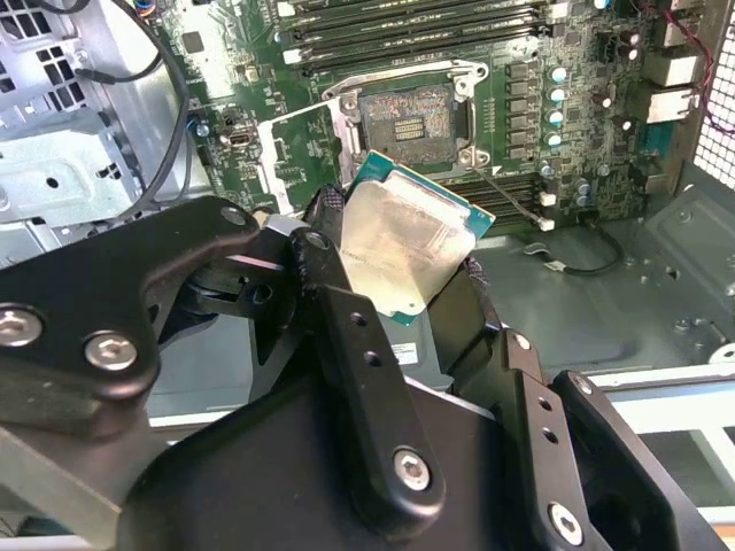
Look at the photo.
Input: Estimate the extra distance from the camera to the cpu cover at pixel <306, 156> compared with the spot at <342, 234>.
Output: My estimate is 0.17 m.
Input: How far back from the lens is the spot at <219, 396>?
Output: Estimated at 0.25 m.
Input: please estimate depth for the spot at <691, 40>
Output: About 0.24 m.
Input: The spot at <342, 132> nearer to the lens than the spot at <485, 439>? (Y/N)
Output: N.
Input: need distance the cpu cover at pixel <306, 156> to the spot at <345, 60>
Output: Straight line: 0.07 m.
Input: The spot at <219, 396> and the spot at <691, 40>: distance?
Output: 0.32 m
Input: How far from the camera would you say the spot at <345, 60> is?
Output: The spot at <345, 60> sits about 0.27 m away.
